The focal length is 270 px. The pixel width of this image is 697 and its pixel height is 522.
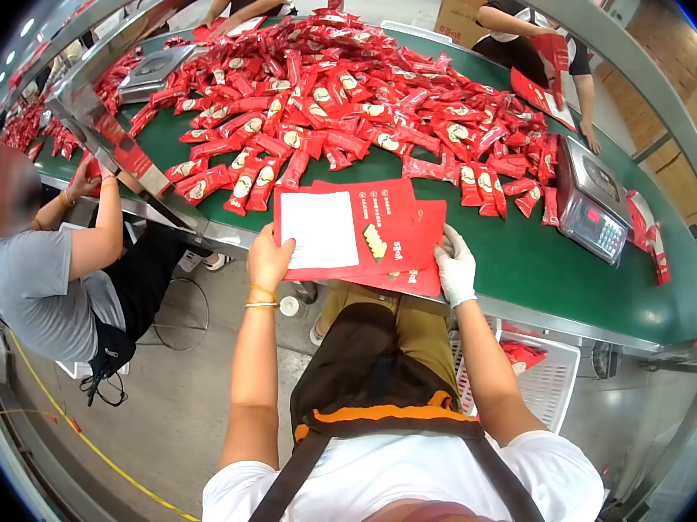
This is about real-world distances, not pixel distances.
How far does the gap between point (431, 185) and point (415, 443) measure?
0.540m

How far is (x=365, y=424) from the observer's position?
0.928 feet

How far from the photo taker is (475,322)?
0.423 meters

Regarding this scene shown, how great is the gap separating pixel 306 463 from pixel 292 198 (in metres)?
0.467

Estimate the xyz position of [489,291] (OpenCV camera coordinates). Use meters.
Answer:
(0.339, 0.074, 0.581)

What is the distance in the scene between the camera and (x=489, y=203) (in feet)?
1.834

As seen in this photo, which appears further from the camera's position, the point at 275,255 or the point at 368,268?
the point at 368,268

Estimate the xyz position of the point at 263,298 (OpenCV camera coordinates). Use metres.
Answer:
(-0.132, 0.058, 0.398)

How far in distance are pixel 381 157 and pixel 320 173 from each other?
6.58 inches

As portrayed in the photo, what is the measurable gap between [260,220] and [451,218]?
41.7cm

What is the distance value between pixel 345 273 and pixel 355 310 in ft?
0.563

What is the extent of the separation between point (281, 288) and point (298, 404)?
2.344ft

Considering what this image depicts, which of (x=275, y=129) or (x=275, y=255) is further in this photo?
(x=275, y=129)

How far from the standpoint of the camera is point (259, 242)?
436 mm

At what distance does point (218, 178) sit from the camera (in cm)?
51.5

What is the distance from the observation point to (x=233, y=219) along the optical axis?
534 mm

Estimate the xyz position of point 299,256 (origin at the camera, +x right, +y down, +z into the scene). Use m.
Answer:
(-0.091, -0.009, 0.500)

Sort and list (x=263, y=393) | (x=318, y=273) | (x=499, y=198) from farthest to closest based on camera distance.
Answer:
1. (x=499, y=198)
2. (x=318, y=273)
3. (x=263, y=393)

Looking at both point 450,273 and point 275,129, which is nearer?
point 450,273

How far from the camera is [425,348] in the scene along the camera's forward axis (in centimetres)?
57.2

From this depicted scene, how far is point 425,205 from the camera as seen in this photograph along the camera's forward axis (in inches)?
21.58

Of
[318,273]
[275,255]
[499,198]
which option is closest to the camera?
[275,255]

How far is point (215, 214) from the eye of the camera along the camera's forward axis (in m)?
0.539
